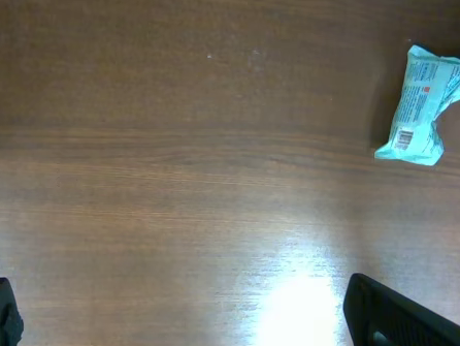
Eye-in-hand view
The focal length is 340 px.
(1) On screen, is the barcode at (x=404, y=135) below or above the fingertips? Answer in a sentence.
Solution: In the photo, the barcode at (x=404, y=135) is above the fingertips.
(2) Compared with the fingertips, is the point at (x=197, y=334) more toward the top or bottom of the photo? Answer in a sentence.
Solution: The point at (x=197, y=334) is closer to the bottom edge than the fingertips.
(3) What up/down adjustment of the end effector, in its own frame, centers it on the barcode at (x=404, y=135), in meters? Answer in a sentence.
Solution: It's 0.049 m down in the gripper's frame.
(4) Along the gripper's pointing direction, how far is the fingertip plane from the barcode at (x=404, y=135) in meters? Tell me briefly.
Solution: 0.280 m forward.
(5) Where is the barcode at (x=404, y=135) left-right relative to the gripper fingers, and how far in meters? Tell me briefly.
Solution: Around 0.246 m right.
